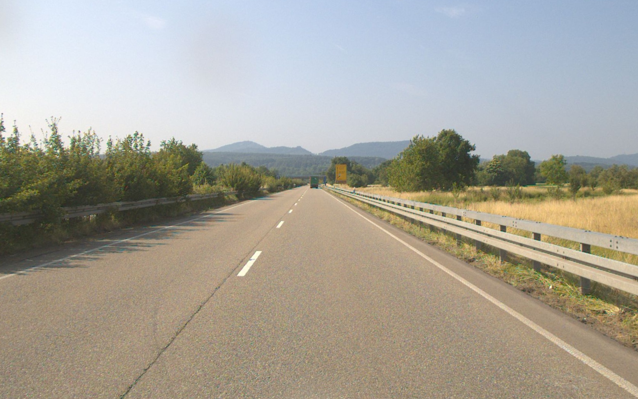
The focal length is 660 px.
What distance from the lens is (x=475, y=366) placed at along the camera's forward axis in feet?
18.6

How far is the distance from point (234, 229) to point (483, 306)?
14.1 metres

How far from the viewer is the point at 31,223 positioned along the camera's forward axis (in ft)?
51.9

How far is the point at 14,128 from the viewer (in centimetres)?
1521

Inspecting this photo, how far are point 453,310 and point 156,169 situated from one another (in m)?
20.6

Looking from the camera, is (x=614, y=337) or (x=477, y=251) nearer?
(x=614, y=337)

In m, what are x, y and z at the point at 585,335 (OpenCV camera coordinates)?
(2.78, 1.36, 6.89)

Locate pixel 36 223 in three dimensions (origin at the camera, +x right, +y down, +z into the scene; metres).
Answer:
(-6.74, 0.54, 15.90)

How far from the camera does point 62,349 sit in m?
6.03

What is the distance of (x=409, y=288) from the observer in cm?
1002

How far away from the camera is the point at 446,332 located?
22.8 feet

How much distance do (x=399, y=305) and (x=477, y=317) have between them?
3.70 feet

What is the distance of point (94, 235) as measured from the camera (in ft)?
61.8

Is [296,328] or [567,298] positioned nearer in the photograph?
[296,328]

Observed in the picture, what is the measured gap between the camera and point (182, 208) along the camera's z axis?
33880 millimetres

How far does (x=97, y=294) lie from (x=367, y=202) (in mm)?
35969

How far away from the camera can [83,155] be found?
18428mm

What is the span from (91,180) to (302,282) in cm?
1048

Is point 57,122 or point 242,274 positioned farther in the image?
point 57,122

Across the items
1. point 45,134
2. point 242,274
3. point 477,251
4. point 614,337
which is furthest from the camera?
point 45,134

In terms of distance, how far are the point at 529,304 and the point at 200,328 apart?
4.33 meters

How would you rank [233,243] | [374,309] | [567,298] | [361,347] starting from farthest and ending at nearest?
1. [233,243]
2. [567,298]
3. [374,309]
4. [361,347]

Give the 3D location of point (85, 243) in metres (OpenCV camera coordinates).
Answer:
(-5.65, 1.02, 16.07)
